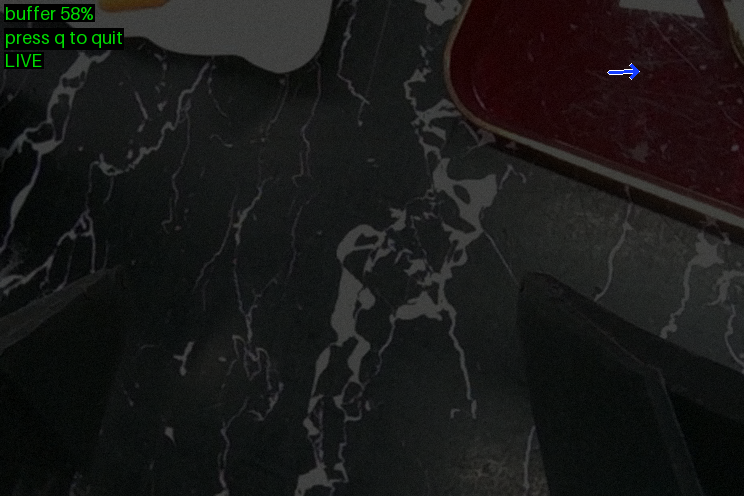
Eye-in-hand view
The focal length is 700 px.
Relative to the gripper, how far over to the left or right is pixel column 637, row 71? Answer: 119 millimeters to the right
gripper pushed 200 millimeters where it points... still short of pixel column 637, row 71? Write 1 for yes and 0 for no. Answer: 0
